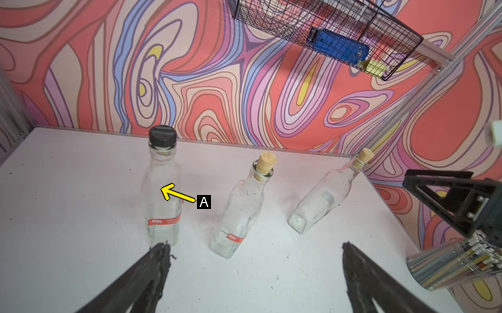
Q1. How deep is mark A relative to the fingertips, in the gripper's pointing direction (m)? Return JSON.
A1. {"estimate_m": 0.130}

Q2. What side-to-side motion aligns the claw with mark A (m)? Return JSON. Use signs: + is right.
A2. {"right_m": -0.121}

